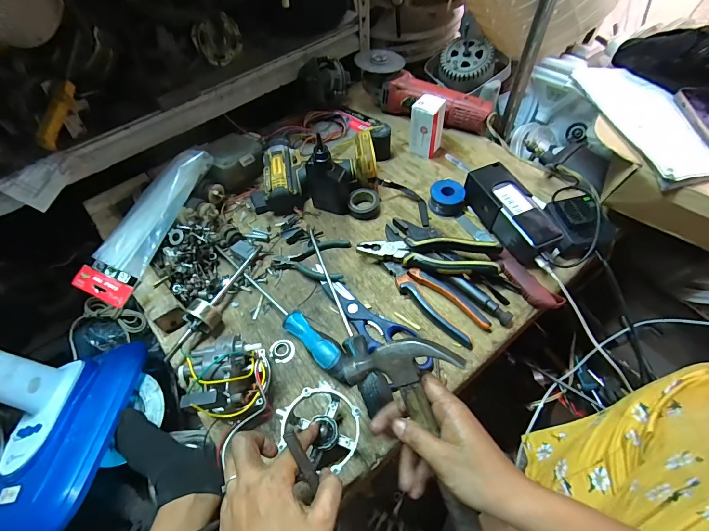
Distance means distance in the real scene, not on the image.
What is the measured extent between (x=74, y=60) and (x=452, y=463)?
745 millimetres

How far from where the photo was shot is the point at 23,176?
1.765ft

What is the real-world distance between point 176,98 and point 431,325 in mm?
563

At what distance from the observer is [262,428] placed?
1.344 ft

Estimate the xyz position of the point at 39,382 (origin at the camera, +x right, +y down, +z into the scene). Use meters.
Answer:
(-0.523, 0.194, 0.593)

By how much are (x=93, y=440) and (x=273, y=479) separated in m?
0.429

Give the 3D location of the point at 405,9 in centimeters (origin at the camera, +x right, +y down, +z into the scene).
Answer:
(11.6, -57.9, 80.9)

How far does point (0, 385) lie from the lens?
561 millimetres

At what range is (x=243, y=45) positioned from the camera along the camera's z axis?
71.1cm

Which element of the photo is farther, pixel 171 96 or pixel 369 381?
pixel 171 96

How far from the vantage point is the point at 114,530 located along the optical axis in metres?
0.591

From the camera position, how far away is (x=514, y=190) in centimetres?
51.8

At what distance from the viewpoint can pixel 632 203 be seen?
486mm

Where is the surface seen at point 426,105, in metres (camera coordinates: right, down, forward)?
(0.120, -0.266, 0.593)

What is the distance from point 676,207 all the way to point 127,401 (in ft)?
2.848

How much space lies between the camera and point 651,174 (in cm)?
45.3

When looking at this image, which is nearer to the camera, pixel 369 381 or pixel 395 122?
pixel 369 381

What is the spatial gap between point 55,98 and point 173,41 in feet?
0.747

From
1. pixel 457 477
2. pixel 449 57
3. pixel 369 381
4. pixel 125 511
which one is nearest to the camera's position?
pixel 457 477

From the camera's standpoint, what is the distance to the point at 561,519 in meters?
0.272

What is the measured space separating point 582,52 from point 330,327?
0.743m

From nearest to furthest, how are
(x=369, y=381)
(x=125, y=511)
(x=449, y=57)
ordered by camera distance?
(x=369, y=381), (x=125, y=511), (x=449, y=57)

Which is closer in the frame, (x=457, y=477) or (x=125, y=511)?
(x=457, y=477)
